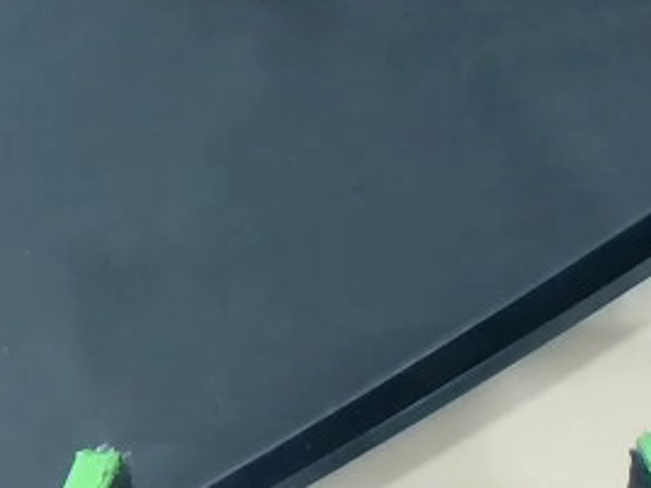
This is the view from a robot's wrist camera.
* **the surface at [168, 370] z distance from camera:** 0.260 m
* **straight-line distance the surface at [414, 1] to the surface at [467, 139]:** 0.046 m
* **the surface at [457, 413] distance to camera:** 0.247 m
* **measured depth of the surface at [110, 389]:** 0.263 m
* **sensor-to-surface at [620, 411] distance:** 0.239 m
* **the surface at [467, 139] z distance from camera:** 0.251 m
